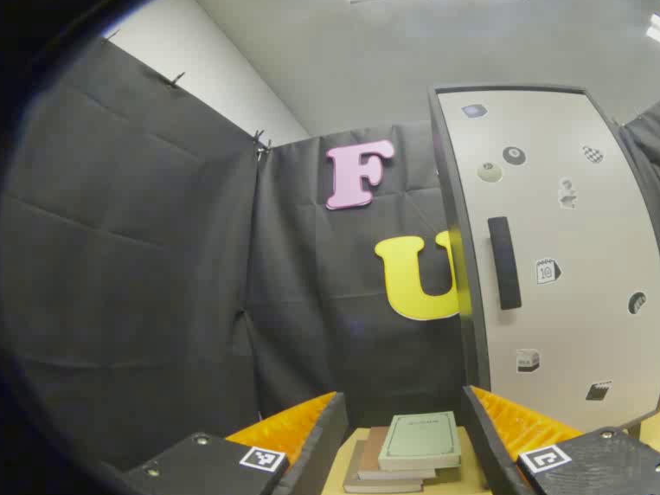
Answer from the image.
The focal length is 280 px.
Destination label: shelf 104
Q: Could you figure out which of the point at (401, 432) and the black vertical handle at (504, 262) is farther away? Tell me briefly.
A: The point at (401, 432), by depth.
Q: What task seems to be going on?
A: Possibly picking up or placing books
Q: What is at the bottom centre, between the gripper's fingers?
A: A small stack of books
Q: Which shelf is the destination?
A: Shelf 104
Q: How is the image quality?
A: The image is evenly lit but slightly soft, with wide-angle distortion and a dark edge at the left.
